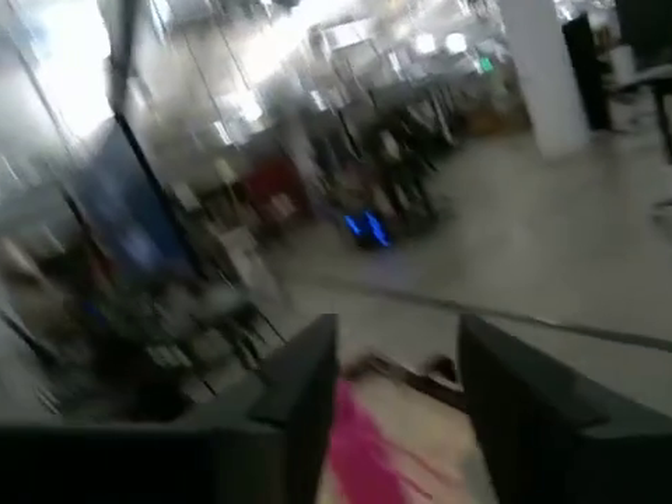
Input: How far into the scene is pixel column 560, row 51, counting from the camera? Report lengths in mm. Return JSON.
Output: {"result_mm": 5575}
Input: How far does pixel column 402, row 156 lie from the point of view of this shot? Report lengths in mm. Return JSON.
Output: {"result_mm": 5273}
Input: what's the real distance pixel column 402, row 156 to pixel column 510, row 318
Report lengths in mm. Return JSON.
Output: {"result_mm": 2986}
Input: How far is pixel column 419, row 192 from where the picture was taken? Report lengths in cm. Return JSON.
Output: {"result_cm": 561.1}
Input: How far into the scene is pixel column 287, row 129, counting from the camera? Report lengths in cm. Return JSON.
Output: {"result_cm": 566.2}
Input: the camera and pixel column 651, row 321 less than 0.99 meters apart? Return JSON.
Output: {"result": false}
